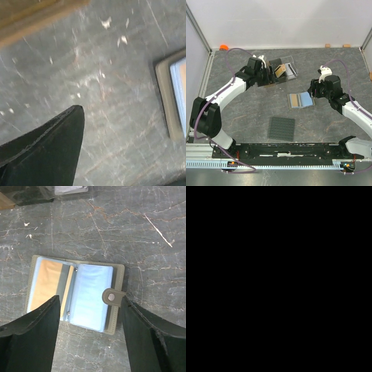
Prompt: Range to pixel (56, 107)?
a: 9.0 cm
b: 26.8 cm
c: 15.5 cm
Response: b: 26.8 cm

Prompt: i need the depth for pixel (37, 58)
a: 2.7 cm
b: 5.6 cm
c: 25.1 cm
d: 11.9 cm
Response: c: 25.1 cm

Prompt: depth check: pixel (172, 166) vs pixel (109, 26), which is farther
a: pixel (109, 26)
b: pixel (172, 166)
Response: b: pixel (172, 166)

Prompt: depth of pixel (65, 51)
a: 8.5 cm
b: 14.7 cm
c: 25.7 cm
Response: c: 25.7 cm

